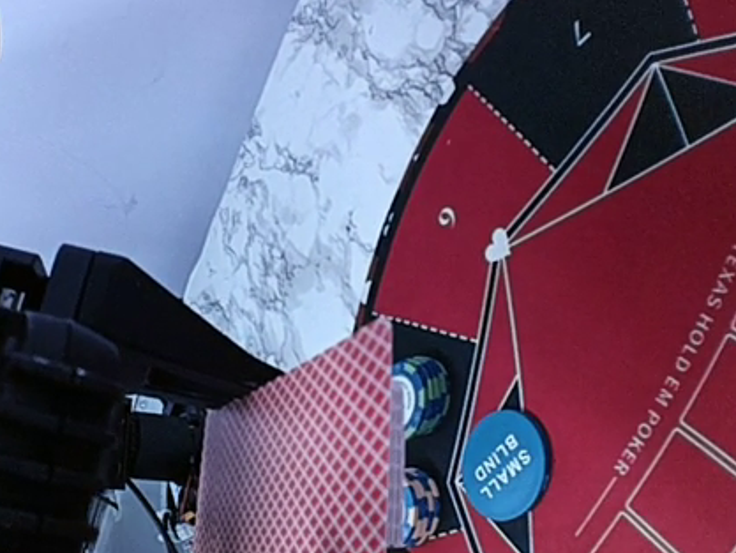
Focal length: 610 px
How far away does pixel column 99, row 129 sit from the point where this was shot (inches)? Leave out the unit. 22.4
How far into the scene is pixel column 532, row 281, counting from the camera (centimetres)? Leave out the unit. 26.7
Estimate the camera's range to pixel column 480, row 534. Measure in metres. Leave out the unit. 0.255
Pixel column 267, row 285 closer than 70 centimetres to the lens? yes
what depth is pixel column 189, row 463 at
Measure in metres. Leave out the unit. 0.504
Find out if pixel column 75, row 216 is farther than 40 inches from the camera no
